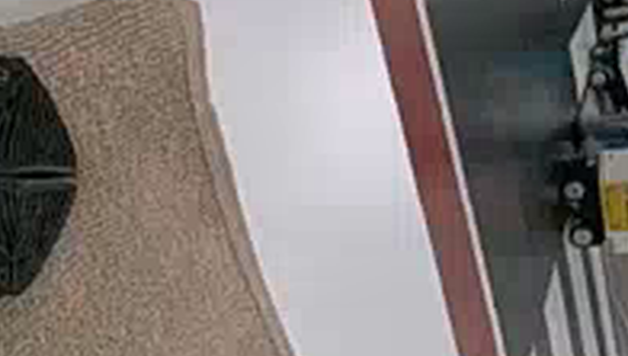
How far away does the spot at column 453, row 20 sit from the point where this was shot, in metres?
Maybe 3.068 m.

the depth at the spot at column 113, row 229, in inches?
Around 9.0 in.

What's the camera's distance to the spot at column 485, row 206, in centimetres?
About 320.9 cm from the camera.

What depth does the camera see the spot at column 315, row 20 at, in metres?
0.356 m.

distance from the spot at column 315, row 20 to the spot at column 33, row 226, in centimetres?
roughly 20.8 cm

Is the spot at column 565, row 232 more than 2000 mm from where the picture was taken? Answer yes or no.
yes

